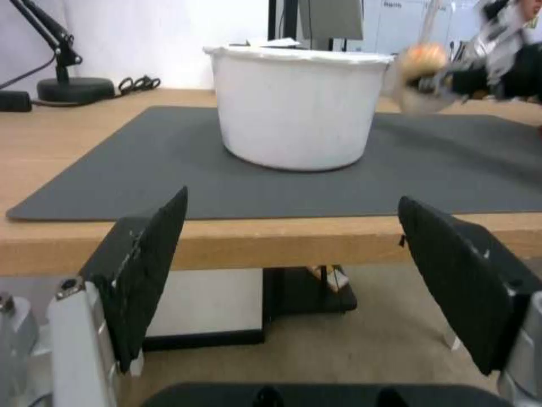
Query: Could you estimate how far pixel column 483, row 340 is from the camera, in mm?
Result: 82 mm.
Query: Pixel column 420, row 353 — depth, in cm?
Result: 115.3 cm.
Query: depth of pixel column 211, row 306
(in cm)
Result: 110.5 cm.
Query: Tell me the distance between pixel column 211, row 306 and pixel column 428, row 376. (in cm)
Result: 89.3 cm.
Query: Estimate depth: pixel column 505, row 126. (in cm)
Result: 55.7 cm.
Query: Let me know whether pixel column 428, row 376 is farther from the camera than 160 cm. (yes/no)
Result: No.
